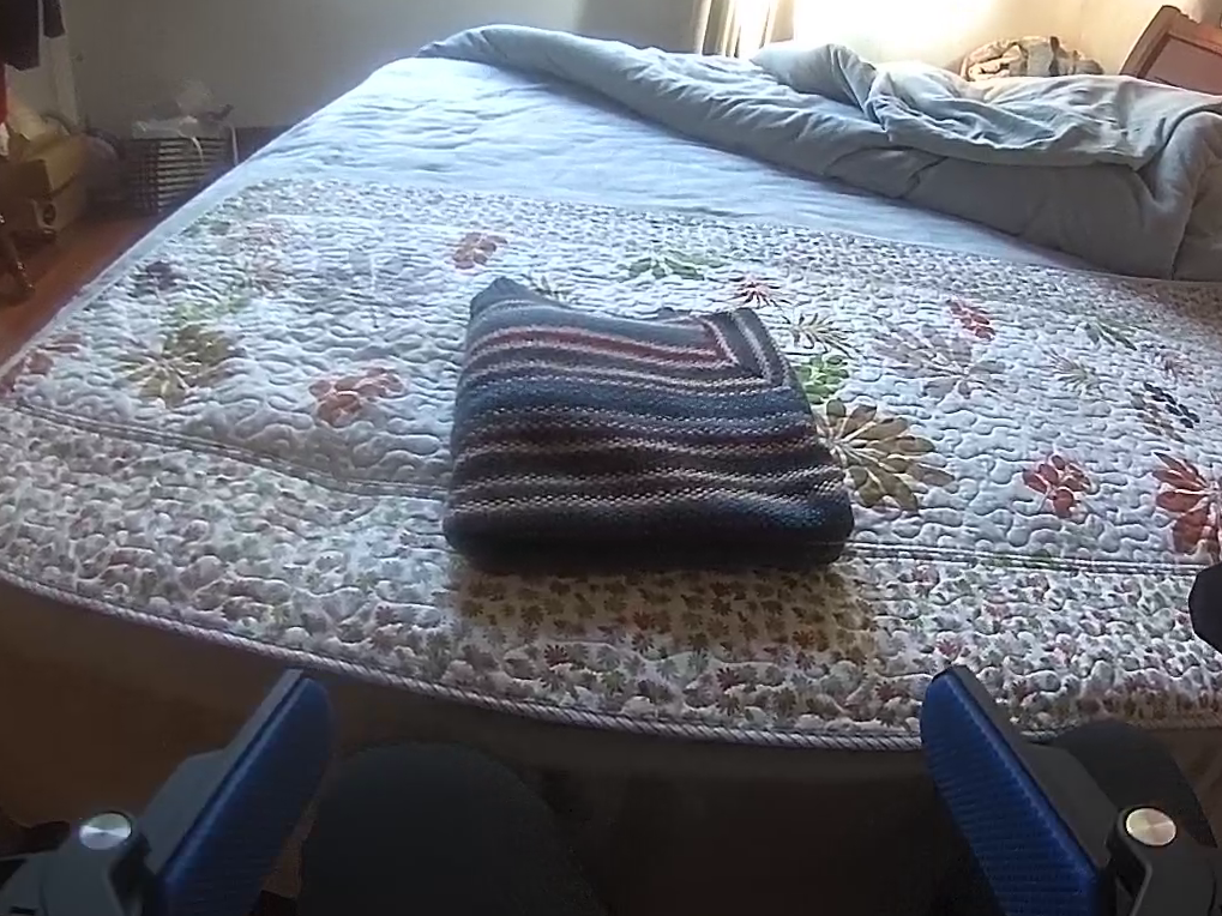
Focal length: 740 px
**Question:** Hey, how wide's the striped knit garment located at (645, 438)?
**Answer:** 243mm

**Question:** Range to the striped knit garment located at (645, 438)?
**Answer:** 450mm.

